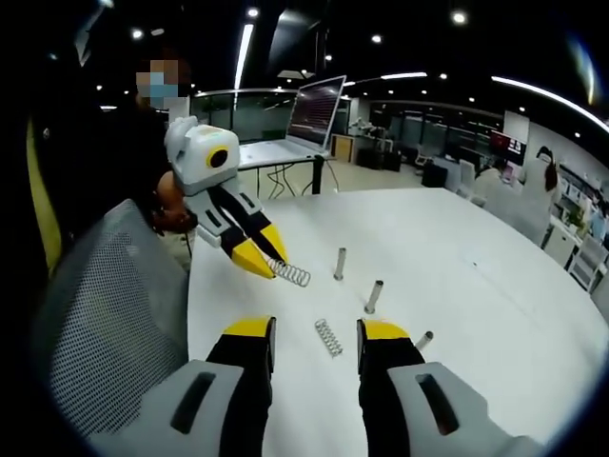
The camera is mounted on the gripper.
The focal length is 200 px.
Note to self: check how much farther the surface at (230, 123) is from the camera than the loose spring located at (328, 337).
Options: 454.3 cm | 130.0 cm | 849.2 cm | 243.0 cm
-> 454.3 cm
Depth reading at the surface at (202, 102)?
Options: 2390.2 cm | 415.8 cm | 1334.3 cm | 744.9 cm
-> 415.8 cm
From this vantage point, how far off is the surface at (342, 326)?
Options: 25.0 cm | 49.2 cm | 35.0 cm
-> 25.0 cm
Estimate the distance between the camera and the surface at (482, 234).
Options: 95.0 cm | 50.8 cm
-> 50.8 cm
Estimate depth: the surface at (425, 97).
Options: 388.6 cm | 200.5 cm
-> 388.6 cm
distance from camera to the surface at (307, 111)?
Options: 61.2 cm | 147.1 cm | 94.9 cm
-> 61.2 cm
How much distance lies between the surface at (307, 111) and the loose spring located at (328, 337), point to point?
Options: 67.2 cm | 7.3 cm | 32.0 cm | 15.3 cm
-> 67.2 cm
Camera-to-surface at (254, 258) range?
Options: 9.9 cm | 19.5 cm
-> 19.5 cm
